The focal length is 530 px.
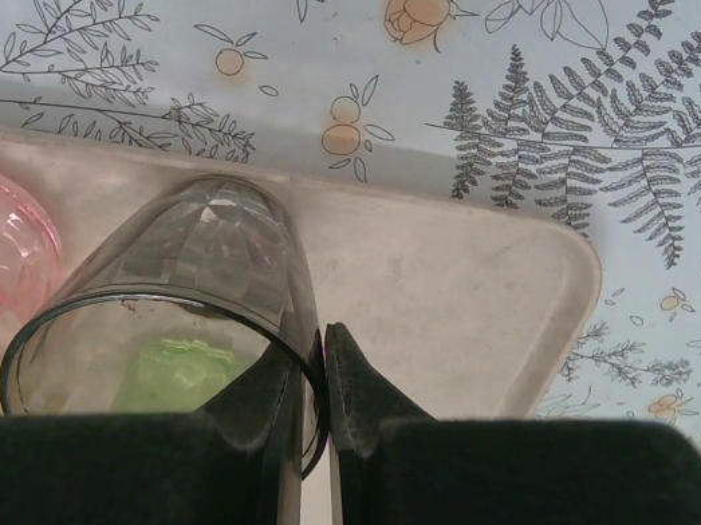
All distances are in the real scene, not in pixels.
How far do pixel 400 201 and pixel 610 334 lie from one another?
11.8cm

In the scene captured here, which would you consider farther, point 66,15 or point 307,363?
point 66,15

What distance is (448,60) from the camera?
16.5 centimetres

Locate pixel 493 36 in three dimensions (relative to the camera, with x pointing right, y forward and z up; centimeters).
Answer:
(4.3, 16.2, 6.9)

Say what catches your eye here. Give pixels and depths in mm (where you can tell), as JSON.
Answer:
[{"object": "tray", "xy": [455, 307], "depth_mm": 214}, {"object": "grey glass", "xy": [180, 280]}]

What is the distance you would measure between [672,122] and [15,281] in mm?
240

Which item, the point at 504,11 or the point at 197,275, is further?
the point at 504,11

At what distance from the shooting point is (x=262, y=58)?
0.525 feet

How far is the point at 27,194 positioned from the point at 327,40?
0.371 ft

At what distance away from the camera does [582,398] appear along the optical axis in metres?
0.253

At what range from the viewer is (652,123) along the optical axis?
18.2 cm

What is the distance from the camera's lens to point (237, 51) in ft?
0.520

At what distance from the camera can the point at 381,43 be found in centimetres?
16.1

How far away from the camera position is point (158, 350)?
16.4cm

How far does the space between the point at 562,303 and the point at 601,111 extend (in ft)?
0.250

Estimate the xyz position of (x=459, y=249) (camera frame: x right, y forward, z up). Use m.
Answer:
(0.040, 0.199, 0.005)

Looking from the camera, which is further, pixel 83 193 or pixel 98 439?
pixel 83 193

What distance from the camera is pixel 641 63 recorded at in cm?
17.1
